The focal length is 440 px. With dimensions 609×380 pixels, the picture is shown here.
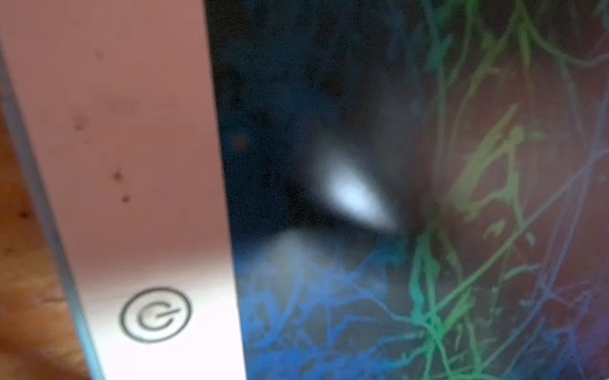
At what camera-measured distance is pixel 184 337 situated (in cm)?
9.1

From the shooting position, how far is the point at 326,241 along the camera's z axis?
0.293 ft

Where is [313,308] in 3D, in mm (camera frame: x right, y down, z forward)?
(2, 24, 97)

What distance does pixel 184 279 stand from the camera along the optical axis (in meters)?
0.084

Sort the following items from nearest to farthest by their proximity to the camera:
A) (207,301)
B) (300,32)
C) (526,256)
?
(300,32), (207,301), (526,256)

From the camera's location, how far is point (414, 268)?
0.331ft

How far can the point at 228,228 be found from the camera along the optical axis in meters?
0.082

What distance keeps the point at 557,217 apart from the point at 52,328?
0.371 feet

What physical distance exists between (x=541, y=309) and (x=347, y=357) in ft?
0.193

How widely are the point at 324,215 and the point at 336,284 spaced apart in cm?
1.8

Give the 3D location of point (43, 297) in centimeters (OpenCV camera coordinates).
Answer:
(-4.6, 1.8, 8.1)

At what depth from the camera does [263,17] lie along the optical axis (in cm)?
6.5

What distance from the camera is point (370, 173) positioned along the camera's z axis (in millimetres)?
85

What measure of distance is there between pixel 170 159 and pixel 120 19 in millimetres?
21

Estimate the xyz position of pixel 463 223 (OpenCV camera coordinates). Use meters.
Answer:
(0.036, 0.007, 0.098)

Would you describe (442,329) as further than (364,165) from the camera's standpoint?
Yes

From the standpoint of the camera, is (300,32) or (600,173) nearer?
(300,32)

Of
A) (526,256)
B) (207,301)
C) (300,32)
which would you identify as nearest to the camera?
(300,32)

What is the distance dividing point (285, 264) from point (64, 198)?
0.134ft

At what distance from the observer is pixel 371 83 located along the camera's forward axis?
0.248 feet

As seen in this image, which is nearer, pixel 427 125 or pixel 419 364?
pixel 427 125

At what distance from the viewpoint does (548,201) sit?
0.338ft
